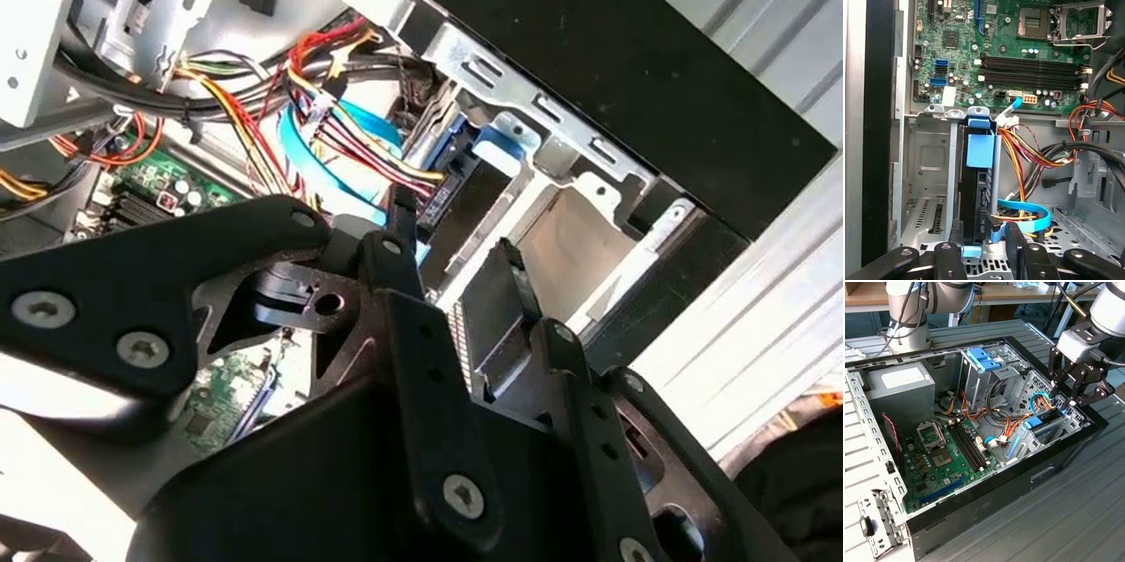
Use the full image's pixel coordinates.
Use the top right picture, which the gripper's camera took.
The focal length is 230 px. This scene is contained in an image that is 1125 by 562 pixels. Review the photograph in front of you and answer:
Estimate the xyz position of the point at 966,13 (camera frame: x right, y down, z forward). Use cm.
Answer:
(-2.6, -16.9, 30.8)

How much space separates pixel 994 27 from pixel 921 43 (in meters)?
0.10

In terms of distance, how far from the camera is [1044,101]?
1.082 feet

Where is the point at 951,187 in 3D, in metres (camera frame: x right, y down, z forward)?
(-0.027, 0.038, 0.185)

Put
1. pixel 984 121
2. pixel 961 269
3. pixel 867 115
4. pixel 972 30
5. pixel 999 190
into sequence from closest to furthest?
pixel 961 269, pixel 867 115, pixel 984 121, pixel 972 30, pixel 999 190

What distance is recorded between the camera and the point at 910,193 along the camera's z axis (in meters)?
0.33

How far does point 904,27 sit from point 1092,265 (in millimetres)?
177

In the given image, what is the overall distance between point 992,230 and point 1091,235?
172 mm

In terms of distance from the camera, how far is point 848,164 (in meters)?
0.32

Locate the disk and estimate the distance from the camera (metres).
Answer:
[980,152], 0.183 metres

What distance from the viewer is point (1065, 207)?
0.36m

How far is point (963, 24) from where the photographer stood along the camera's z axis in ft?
1.01

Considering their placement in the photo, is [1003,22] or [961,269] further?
[1003,22]

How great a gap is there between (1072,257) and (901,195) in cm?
12.1

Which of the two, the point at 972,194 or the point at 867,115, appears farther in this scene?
the point at 972,194

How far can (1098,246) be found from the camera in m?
0.24

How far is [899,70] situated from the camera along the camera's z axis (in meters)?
0.16

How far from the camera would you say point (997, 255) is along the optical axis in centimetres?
20.9
